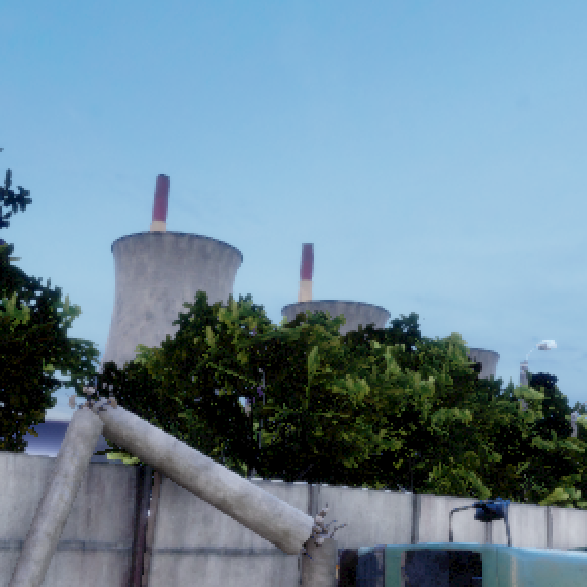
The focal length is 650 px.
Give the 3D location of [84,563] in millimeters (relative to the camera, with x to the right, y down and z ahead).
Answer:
(-2324, 3018, 6678)

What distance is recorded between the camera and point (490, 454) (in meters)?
20.9

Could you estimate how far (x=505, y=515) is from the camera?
6580 millimetres

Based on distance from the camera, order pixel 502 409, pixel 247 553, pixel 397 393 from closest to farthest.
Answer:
pixel 247 553
pixel 397 393
pixel 502 409

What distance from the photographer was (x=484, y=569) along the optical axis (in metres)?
6.33

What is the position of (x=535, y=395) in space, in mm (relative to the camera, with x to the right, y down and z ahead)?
(7490, 3453, 22740)

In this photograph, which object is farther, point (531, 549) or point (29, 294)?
point (29, 294)

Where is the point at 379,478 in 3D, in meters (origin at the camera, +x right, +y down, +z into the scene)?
(1.93, 4.54, 16.06)

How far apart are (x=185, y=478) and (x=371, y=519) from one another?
4459 mm

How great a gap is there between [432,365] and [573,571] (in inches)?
403

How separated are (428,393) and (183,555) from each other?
26.3 ft

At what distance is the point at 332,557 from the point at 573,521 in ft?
38.1

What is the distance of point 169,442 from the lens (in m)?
7.22

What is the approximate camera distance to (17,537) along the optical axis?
20.1 feet

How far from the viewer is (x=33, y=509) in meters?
6.32

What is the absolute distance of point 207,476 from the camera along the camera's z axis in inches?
285

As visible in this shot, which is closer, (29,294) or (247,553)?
(247,553)

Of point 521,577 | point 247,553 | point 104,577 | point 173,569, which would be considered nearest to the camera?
point 521,577

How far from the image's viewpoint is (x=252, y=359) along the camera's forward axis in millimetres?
13492

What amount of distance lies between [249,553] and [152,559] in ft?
5.33

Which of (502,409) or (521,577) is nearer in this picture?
(521,577)

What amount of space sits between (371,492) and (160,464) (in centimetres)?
463

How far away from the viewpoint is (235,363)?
12740mm
